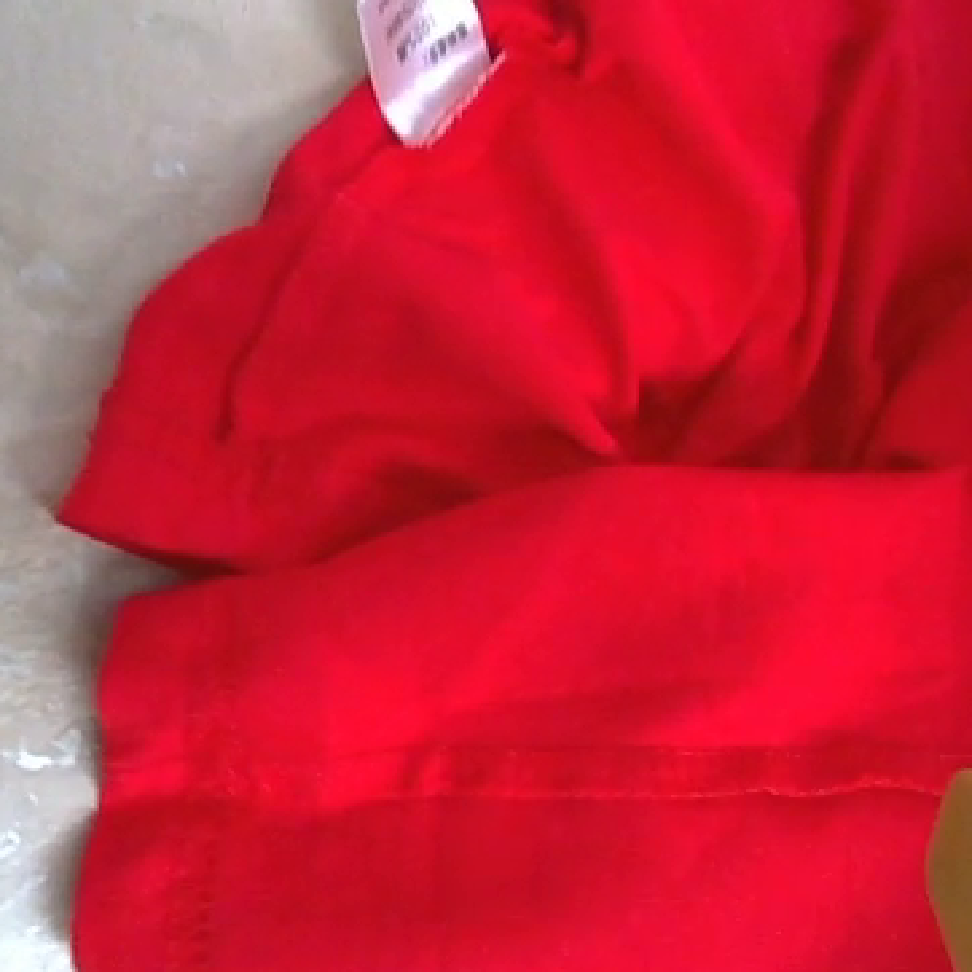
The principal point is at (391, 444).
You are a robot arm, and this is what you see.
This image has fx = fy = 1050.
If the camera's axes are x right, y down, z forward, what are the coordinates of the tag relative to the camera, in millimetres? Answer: (6, -75, 192)
